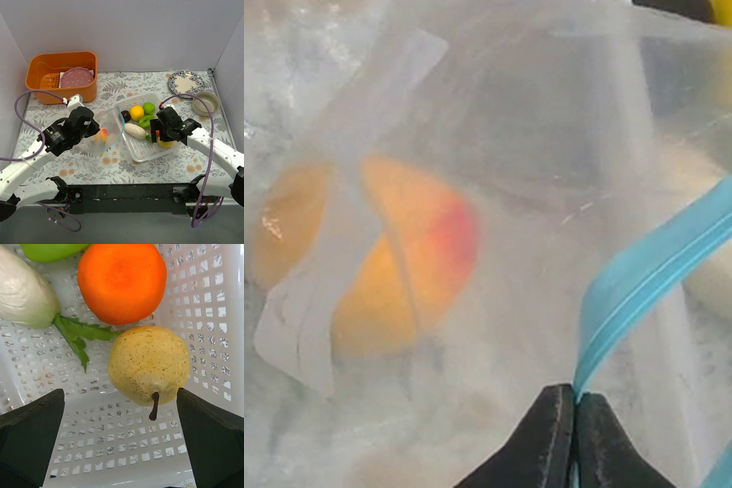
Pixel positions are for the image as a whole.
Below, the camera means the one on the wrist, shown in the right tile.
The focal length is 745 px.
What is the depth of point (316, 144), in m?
0.32
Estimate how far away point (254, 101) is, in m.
0.32
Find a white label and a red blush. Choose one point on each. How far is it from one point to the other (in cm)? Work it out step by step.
White label: pixel (303, 313), depth ≈ 31.1 cm
Red blush: pixel (452, 233), depth ≈ 32.3 cm
Offset in the image plane ≈ 7.0 cm
Depth offset = 32.3 - 31.1 = 1.2 cm
Distance = √(offset in the image plane² + depth offset²) = √(7.0² + 1.2²) = 7.1 cm
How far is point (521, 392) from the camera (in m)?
0.37
